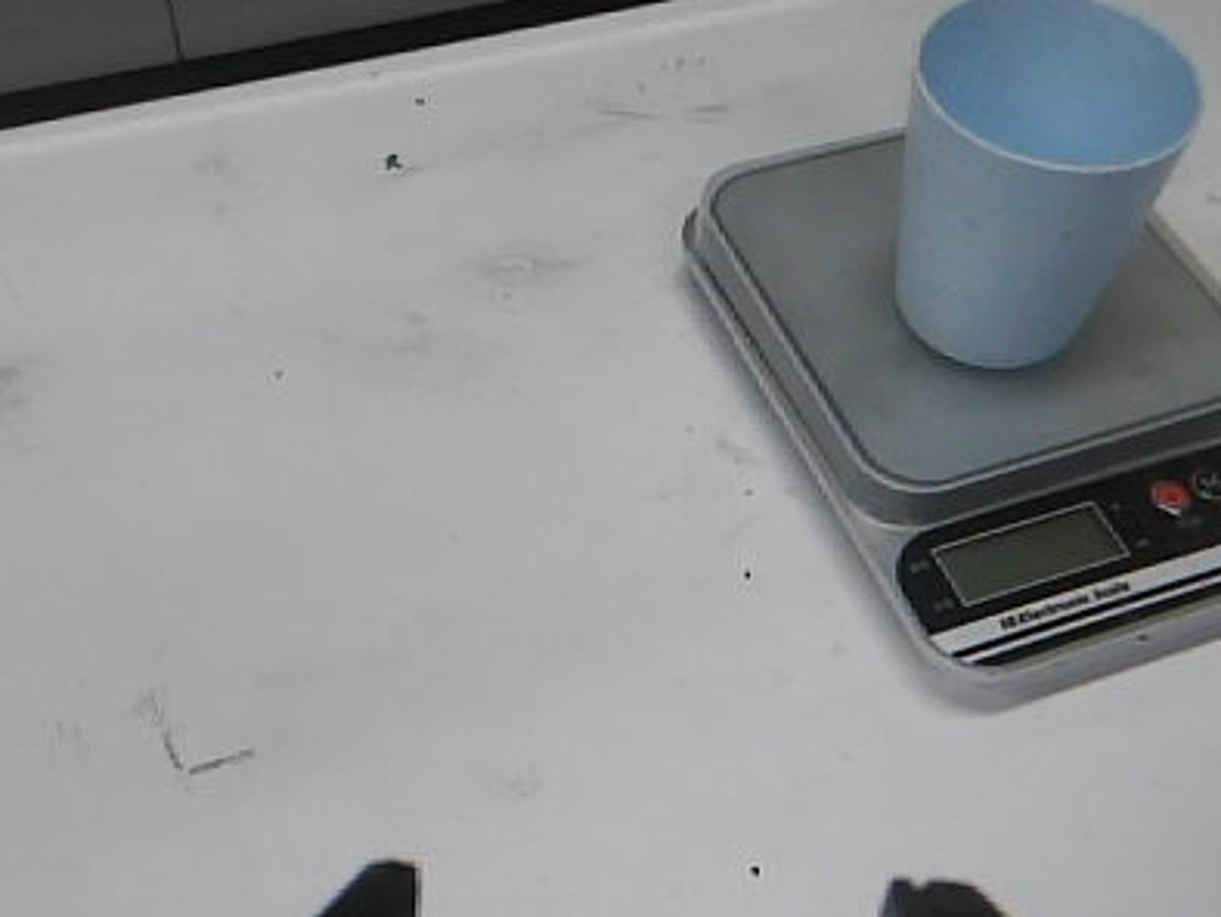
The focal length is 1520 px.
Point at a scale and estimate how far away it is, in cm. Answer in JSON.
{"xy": [1089, 512], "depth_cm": 44.1}
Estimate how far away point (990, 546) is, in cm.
43.1
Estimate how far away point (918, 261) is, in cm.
43.1
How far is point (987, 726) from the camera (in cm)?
42.2
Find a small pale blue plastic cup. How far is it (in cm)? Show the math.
Position in the image: (1052, 100)
Edge pixels: (910, 121), (1140, 236)
Size in pixels = sqrt((1140 - 910)**2 + (236 - 121)**2) = 257 px
Real size ~ 7.0 cm
Depth = focal length * real size / size in pixels = 1520 * 7.0 / 257 = 41.4 cm
